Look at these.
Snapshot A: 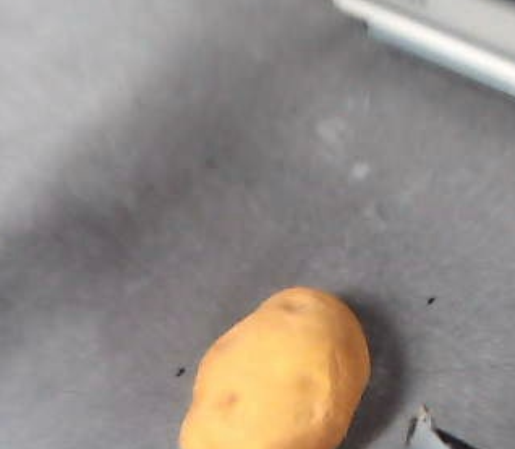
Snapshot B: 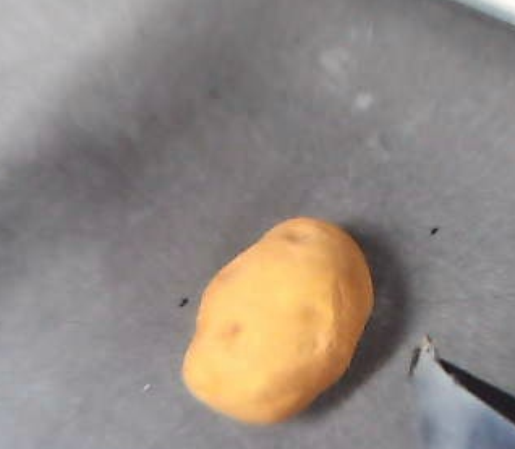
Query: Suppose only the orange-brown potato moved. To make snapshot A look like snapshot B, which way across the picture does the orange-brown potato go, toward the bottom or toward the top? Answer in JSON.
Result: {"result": "toward the top"}
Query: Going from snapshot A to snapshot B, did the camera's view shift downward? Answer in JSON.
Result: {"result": "yes"}
